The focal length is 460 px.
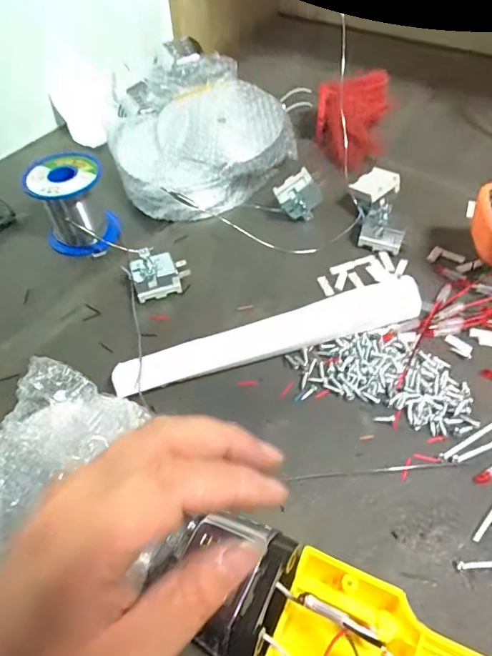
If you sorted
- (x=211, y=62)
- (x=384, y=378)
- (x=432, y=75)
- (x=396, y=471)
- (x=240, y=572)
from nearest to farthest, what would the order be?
(x=240, y=572)
(x=396, y=471)
(x=384, y=378)
(x=211, y=62)
(x=432, y=75)

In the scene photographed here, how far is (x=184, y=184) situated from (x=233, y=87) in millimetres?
129

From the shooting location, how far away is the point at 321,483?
0.274m

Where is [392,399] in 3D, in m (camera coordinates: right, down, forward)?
(0.098, 0.048, 0.305)

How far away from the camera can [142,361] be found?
305 millimetres

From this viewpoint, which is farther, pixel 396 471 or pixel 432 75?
pixel 432 75

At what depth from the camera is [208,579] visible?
0.165 metres

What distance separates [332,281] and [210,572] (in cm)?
26.1

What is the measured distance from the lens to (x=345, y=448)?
0.947ft

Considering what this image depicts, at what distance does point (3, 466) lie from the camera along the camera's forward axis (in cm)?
24.9

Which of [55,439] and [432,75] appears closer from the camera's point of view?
[55,439]

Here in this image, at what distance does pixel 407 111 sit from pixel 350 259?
0.274m

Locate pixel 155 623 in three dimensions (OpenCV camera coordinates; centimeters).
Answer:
(-3.1, 10.1, 15.6)

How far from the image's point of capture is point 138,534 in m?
0.144

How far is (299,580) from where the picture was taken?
223 mm

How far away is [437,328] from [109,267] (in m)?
0.274

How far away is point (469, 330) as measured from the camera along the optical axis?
34.0 cm

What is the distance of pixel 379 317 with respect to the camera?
34.3cm

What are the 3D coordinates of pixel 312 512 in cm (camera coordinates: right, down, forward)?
(3.8, 10.6, 26.3)

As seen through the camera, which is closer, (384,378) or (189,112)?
(384,378)

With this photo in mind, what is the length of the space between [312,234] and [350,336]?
12.7 cm

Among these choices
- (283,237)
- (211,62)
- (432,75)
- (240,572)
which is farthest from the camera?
(432,75)

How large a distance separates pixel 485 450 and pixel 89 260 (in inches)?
13.49
